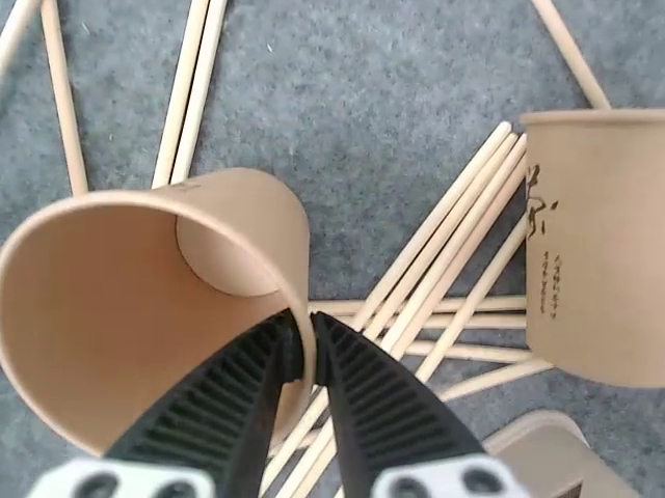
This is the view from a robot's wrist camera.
Prompt: Given 8 centimeters, is the paper cup at 136,310 nearer the camera than that? Answer yes or no.
Response: no

Prompt: Does the spot at 235,348 lie farther from the camera than the spot at 467,246? Answer yes or no.
Response: no

Prompt: Please report the distance between the lens and the spot at 317,70. I need it in centimeters. A rough figure will do. Just the number.
Response: 19

Prompt: What's the depth to the spot at 272,190? I need it in centimeters. A rough figure will do. Just the number.
Response: 17

Prompt: From this vantage point, how far off is the spot at 148,118? I need it in centimeters. A rough figure will do. Just the number.
Response: 18

Prompt: How much distance separates the camera from the spot at 302,36? I need it in centimeters. A rough figure will do. Just the number.
Response: 18

Prompt: Tell me the distance from the viewpoint to the spot at 120,63. I need it in centimeters. A rough figure will do. Just the number.
Response: 18

Prompt: Measure how far the paper cup at 136,310 and the spot at 272,190 are from each other. I need it in centimeters. A rough figure will do. Just the number.
Response: 6

